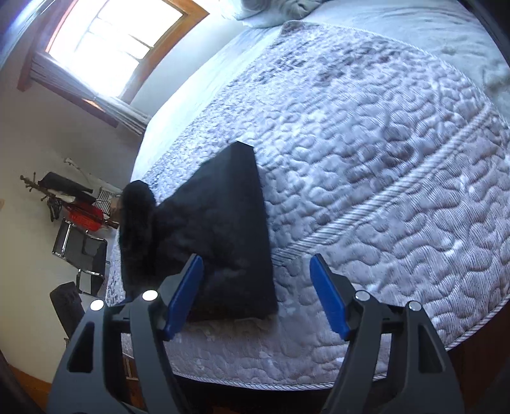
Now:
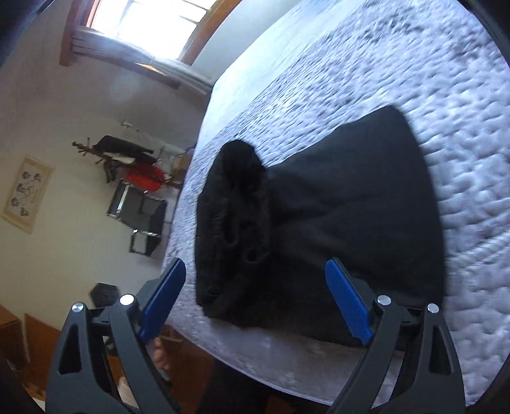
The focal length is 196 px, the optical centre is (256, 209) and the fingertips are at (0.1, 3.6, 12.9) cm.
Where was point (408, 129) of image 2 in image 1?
[253, 156]
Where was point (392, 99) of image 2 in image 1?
[255, 134]
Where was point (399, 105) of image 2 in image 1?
[259, 137]
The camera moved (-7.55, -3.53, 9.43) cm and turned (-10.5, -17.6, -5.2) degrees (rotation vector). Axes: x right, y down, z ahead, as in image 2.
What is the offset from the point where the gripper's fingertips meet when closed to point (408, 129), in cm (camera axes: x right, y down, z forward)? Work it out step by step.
Match in image 1: (253, 156)
Lens distortion: too large to triangulate
Estimated depth ≈ 14.5 cm
Right of the camera ≈ 15.8 cm
Down from the camera ≈ -8.3 cm
Offset = (right, down, depth) − fingertips = (15.8, -8.3, 14.5) − (0.1, 3.6, 12.9) = (15.7, -11.9, 1.6) cm
Would the fingertips close on that exact spot? no
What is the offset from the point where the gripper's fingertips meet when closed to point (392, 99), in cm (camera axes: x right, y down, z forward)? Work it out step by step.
Match in image 1: (255, 134)
Lens distortion: too large to triangulate
Estimated depth ≈ 18.4 cm
Right of the camera ≈ 18.3 cm
Down from the camera ≈ -14.7 cm
Offset = (right, down, depth) − fingertips = (18.3, -14.7, 18.4) − (0.1, 3.6, 12.9) = (18.2, -18.3, 5.5) cm
Would the fingertips close on that exact spot? no
